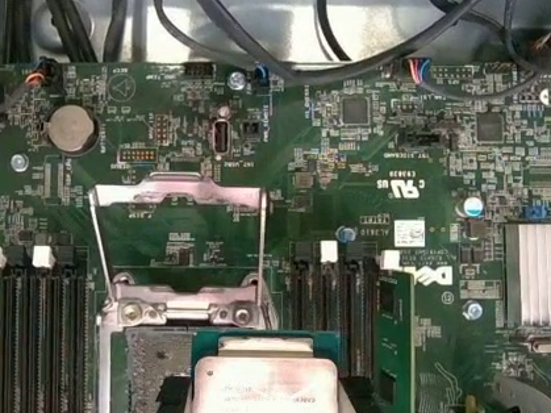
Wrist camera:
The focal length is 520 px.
Of the two, the spot at column 345, row 380 and the coin battery near column 71, row 129, which is closest to the camera?
The spot at column 345, row 380 is closer.
How far are the coin battery near column 71, row 129 and the cpu cover near column 176, row 190 from each other?
Roughly 0.052 m.
Checking: how far is the cpu cover near column 176, row 190 from my camera right now?
It's roughly 0.218 m from the lens.
Estimate how far from the lens the spot at column 5, row 378 is.
I'd say 0.214 m.
Range to the spot at column 268, row 154?
That's 0.226 m.
Where along the depth axis is the spot at column 138, row 347, counting from the camera?
Estimated at 0.214 m.
Tell me the distance from the viewpoint to the spot at column 19, row 212.
I'd say 0.218 m.
